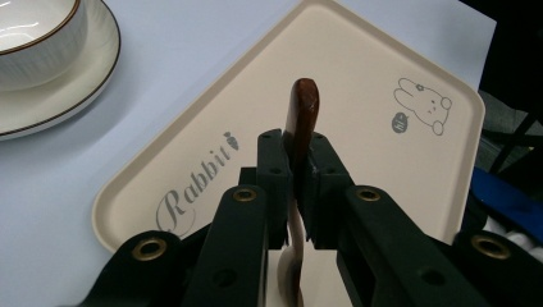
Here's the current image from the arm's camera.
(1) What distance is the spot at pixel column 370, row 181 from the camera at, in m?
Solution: 0.273
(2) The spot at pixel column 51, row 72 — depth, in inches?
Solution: 7.8
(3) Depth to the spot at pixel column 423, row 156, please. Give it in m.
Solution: 0.303
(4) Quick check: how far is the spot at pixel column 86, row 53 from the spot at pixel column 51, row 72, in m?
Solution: 0.052
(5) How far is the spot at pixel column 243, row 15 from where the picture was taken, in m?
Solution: 0.334
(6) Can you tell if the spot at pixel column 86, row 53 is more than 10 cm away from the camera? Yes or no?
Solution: Yes
